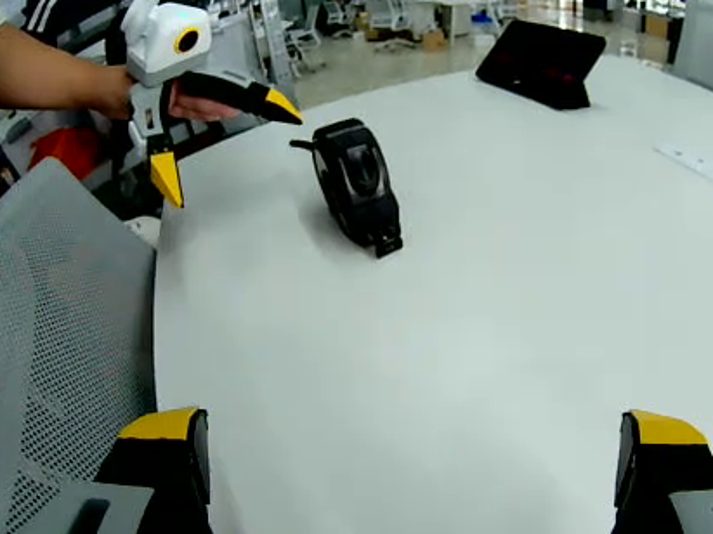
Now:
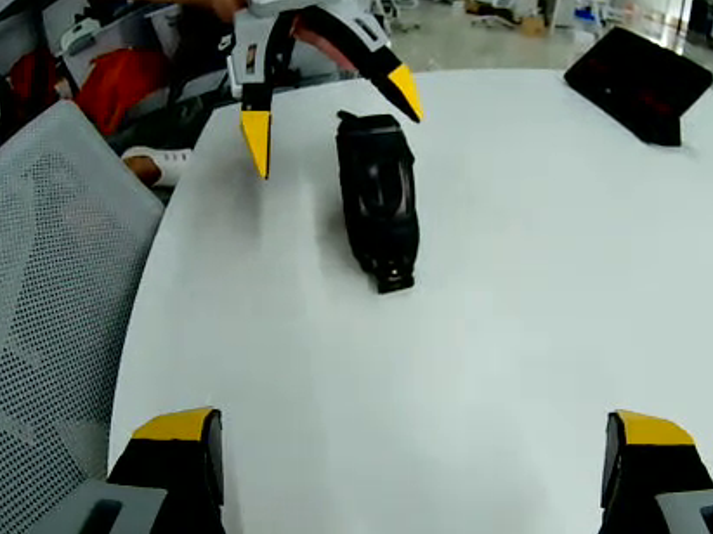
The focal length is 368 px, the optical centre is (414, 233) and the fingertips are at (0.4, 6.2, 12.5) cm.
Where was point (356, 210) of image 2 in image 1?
[345, 194]
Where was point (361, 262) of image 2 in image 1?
[355, 240]
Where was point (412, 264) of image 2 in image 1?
[398, 229]
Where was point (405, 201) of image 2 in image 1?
[382, 180]
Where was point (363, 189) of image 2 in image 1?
[349, 173]
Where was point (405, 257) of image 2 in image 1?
[391, 226]
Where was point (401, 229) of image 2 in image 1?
[383, 203]
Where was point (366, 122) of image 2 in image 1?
[337, 125]
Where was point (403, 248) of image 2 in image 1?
[388, 219]
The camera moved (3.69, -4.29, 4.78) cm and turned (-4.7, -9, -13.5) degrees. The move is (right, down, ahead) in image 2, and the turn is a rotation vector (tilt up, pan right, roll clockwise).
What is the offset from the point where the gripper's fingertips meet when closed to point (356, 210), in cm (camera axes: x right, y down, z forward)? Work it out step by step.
In image 1: (345, 194)
Lens distortion: small
Corrected for the turn = (345, 194) rotated by (4.7, 9, 13.5) degrees = (417, 156)
Disparity in x = 417 - 356 = 61 px
Pixels from centre = 417 - 414 = 3 px
Depth = (focal length * move right - pixels from centre * move ahead) / disparity = (368 * 3.69 - 3 * 4.78) / 61 = (1357.92 - 14.34) / 61 = 1343.58 / 61 = 22.0 cm
Right of the camera = (x - centre x) * depth / focal length = (356 - 414) * 22.0 / 368 = -3.5 cm
Down from the camera = (y - centre y) * depth / focal length = (210 - 233) * 22.0 / 368 = -1.4 cm
From the fingertips = (right, down, depth) - fingertips = (-3.5, -1.4, 22.0) - (0.4, 6.2, 12.5) = (-3.9, -7.6, 9.5) cm
Between the fingers? no
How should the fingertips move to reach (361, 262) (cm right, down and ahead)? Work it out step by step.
In image 1: (355, 240)
Lens distortion: small
Corrected for the turn = (355, 240) rotated by (4.7, 9, 13.5) degrees = (416, 203)
Disparity in y = 203 - 262 = -59 px
Pixels from centre = 203 - 233 = -30 px
Depth = (focal length * move down - pixels from centre * move ahead) / disparity = (368 * (-4.29) - (-30) * 4.78) / (-59) = (-1578.72 - (-143.4)) / (-59) = -1435.32 / (-59) = 24.3 cm
Right of the camera = (x - centre x) * depth / focal length = (361 - 414) * 24.3 / 368 = -3.5 cm
Down from the camera = (y - centre y) * depth / focal length = (262 - 233) * 24.3 / 368 = 1.9 cm
From the fingertips = (right, down, depth) - fingertips = (-3.5, 1.9, 24.3) - (0.4, 6.2, 12.5) = (-3.9, -4.3, 11.8) cm
Between the fingers? no
